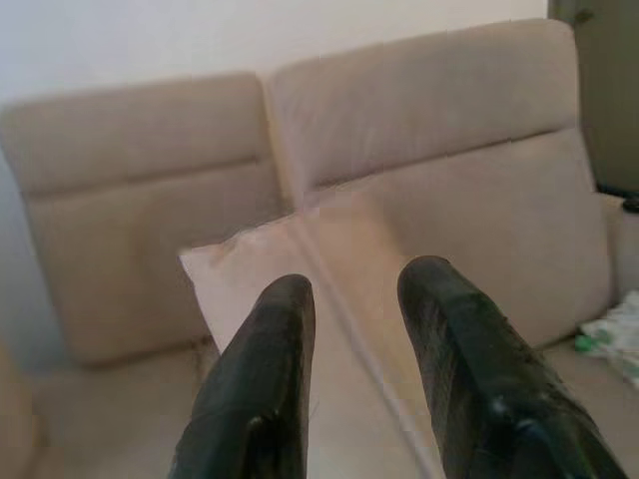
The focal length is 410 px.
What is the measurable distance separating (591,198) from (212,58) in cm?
86.8

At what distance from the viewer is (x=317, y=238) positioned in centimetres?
54.6

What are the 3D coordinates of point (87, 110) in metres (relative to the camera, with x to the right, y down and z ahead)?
(-0.487, -0.267, 0.831)

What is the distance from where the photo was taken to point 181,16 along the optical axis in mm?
859

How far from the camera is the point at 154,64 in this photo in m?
0.887

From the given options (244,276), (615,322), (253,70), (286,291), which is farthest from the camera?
(253,70)

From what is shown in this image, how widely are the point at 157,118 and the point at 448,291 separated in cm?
89.5

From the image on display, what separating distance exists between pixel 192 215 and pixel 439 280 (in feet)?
2.855

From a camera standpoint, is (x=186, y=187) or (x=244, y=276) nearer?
(x=244, y=276)

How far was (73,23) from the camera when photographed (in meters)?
0.829

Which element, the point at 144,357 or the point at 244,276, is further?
the point at 144,357

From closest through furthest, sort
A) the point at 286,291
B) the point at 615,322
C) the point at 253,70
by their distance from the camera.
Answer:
the point at 286,291
the point at 615,322
the point at 253,70

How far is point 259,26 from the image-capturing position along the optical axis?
0.908 m

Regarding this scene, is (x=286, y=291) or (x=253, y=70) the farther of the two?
(x=253, y=70)

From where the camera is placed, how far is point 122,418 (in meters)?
0.785

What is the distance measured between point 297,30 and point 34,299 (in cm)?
88.9

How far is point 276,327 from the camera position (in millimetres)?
69

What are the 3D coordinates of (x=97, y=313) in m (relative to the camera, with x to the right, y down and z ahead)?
(-0.494, 0.162, 0.882)

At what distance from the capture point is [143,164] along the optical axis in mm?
863

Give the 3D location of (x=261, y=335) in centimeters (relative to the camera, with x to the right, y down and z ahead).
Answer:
(-1.0, 1.6, 6.7)

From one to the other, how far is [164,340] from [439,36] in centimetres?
85.8

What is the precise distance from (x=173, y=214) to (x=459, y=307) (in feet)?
2.917

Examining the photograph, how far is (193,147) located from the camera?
0.874 meters
